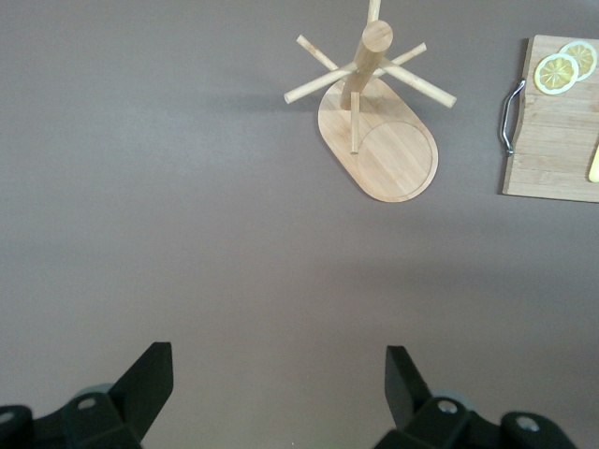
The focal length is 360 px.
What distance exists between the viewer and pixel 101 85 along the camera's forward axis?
0.57m

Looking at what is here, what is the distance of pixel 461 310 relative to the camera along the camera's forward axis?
0.62m

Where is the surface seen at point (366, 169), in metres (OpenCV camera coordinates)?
(0.102, -0.094, 0.580)

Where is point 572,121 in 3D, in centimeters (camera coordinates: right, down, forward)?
(41.6, -16.5, 55.4)

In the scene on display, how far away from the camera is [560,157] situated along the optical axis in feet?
1.85

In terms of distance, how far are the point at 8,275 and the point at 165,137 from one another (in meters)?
0.37

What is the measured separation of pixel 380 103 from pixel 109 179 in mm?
455

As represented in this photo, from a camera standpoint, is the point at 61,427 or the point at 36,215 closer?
the point at 61,427

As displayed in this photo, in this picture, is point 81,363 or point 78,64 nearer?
point 78,64

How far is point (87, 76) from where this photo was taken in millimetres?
569

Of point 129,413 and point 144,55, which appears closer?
point 129,413

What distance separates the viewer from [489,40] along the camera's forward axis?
0.55 m

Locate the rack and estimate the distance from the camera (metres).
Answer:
[379,140], 0.572 metres

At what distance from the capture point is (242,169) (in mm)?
588

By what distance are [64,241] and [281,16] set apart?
1.682ft

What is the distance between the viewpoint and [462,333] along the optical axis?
0.62 metres

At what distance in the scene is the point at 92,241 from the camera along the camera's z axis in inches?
24.03

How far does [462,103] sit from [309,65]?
0.25 meters
